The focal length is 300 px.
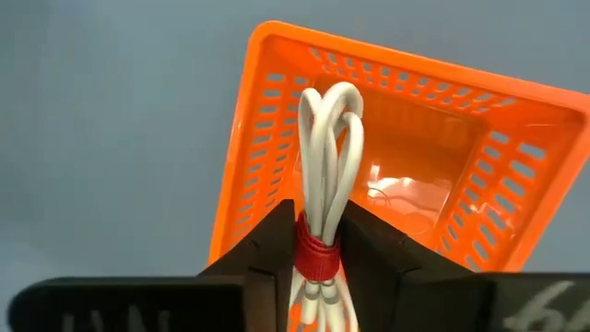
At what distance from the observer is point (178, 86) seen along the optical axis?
0.633 ft

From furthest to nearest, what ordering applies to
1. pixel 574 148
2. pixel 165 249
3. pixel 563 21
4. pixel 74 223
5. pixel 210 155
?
pixel 74 223
pixel 165 249
pixel 210 155
pixel 563 21
pixel 574 148

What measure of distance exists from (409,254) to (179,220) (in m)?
0.189

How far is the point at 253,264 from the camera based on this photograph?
63mm

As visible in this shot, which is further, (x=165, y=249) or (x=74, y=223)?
(x=74, y=223)

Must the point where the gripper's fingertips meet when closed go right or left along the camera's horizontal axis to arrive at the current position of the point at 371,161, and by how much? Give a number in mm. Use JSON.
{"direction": "right", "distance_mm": 32}

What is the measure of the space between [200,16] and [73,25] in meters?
0.106

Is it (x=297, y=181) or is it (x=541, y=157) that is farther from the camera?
(x=297, y=181)

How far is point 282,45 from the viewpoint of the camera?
11.6 centimetres

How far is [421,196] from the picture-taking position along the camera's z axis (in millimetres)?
158

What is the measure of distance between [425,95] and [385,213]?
0.224ft

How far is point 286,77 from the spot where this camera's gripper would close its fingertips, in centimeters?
6.4

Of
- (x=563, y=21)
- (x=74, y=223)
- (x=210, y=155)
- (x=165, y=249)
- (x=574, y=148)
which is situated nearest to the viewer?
(x=574, y=148)

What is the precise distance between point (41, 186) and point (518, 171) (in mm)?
344

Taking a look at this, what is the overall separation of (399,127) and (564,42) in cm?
7.4

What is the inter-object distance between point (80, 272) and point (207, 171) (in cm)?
18.4

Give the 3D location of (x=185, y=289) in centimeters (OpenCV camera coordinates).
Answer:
(-1.2, 1.4, 3.5)

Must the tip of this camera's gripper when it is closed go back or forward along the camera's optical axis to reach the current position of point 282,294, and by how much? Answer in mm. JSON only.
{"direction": "back", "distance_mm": 42}

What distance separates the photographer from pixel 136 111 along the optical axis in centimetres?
20.9

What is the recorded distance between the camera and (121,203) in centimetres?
23.6

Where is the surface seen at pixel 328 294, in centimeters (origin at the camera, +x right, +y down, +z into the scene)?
(1.2, 4.4, 10.2)

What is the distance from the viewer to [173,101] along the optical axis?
0.197m

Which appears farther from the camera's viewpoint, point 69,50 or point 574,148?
point 69,50

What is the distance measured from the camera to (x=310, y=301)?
0.340 ft

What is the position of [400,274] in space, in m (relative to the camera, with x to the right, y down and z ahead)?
(0.022, 0.022, 0.061)

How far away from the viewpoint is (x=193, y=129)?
19.7 centimetres

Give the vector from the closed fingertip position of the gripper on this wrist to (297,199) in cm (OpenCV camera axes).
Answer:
(-0.8, 0.2, 6.8)
